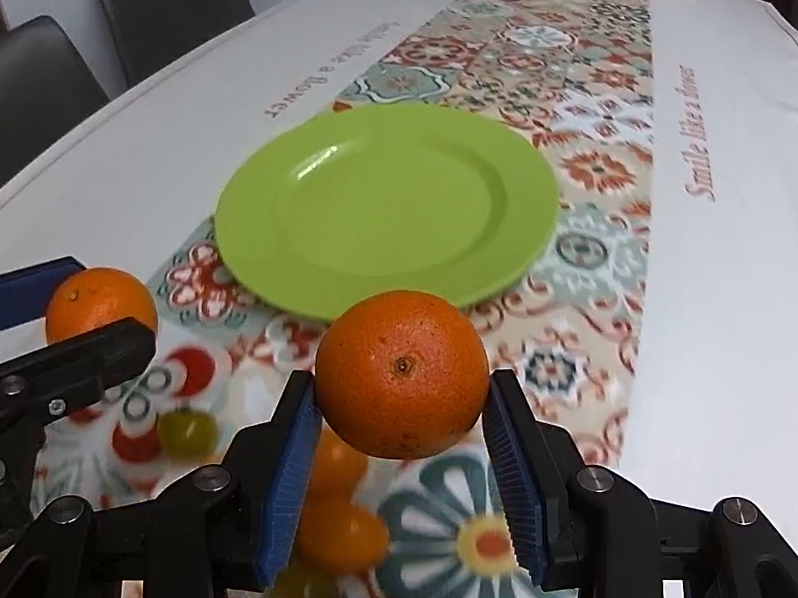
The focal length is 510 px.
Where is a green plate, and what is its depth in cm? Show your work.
Position in the image: (364, 201)
Edges: (215, 227), (557, 191)
Size in the image = √((557 − 215)² + (227 − 191)²) = 344 px
Actual size ≈ 21.4 cm
Depth = focal length × actual size ÷ size in the image = 510 × 21.4 ÷ 344 = 31.7 cm
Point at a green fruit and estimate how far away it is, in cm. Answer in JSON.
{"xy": [186, 434], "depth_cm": 19.8}
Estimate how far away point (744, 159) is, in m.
0.359
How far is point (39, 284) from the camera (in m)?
0.138
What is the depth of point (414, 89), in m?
0.466
